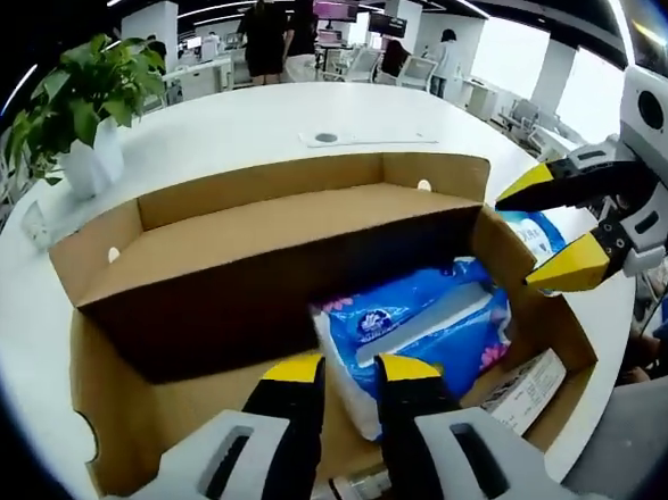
What distance is the spot at <335, 356> from the camera at in inches? Digits only.
Answer:
4.9
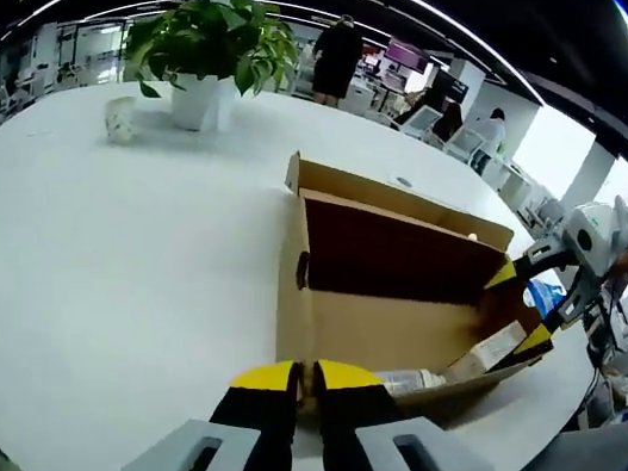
What distance is the spot at <163, 248> from the camera at in inches? Digits only.
Answer:
9.2
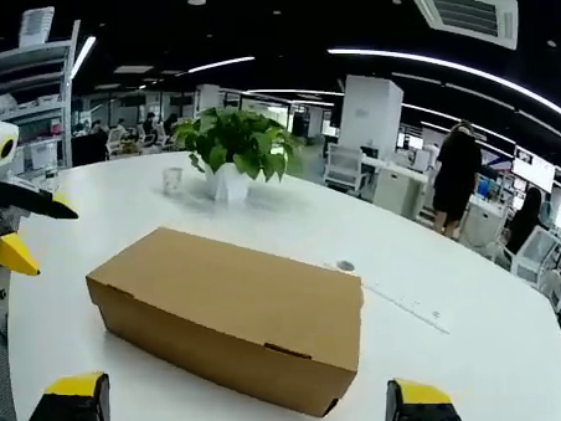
What distance is the spot at <118, 293> from the camera at in inches? Digits only.
Answer:
8.7
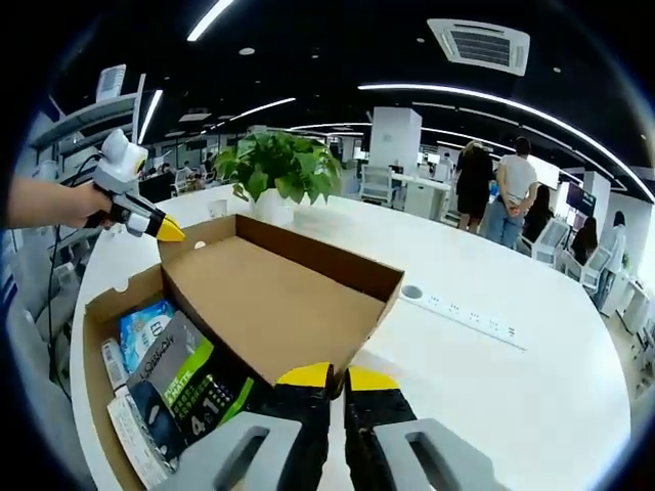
What distance is the spot at <336, 230> from the camera at in inches? Digits only.
Answer:
25.8
